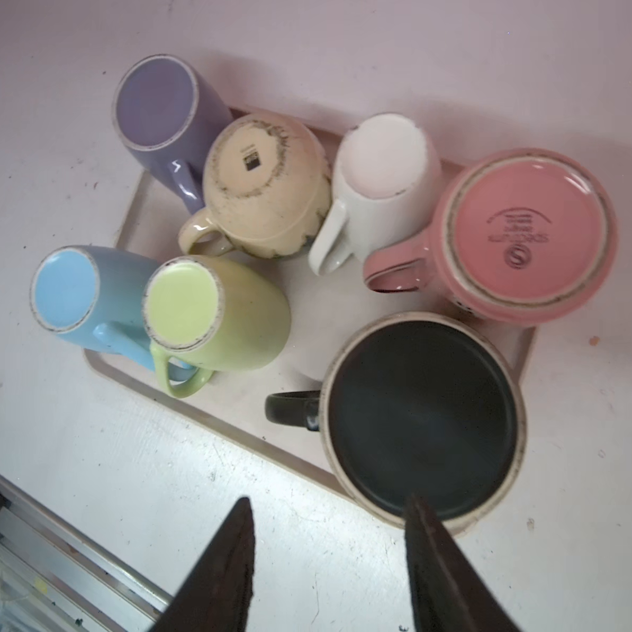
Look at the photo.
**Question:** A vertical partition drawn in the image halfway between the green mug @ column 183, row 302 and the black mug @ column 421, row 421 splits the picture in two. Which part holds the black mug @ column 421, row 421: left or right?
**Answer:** Right.

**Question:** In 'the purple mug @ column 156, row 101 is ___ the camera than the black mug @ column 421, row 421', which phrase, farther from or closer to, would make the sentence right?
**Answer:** Farther from.

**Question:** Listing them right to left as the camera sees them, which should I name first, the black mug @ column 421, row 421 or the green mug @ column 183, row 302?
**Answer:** The black mug.

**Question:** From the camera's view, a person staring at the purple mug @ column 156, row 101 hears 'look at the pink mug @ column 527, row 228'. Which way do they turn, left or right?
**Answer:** Right.

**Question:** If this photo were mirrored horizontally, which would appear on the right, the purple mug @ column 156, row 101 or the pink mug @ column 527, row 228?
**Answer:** The purple mug.

